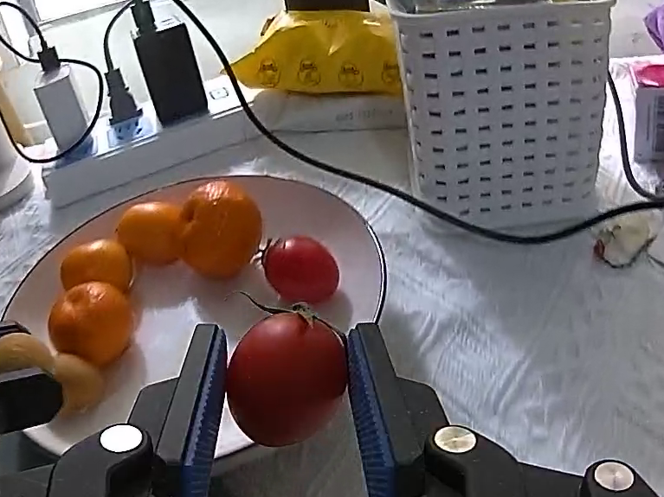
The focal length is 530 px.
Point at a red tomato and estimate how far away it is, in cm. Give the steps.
Location: (289, 372)
Opposite edges: (233, 355), (336, 405)
Apparent size = √((336 - 233)² + (405 - 355)²) = 114 px
True size ≈ 2.6 cm
Distance from the camera = focal length · true size / apparent size = 530 · 2.6 / 114 = 12.1 cm
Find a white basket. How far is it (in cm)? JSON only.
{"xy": [500, 79], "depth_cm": 20.6}
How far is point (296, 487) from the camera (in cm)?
16.8
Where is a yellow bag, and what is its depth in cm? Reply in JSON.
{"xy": [332, 48], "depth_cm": 33.4}
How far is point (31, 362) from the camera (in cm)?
14.6
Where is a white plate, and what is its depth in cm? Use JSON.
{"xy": [173, 298], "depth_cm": 25.1}
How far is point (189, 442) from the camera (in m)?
0.08
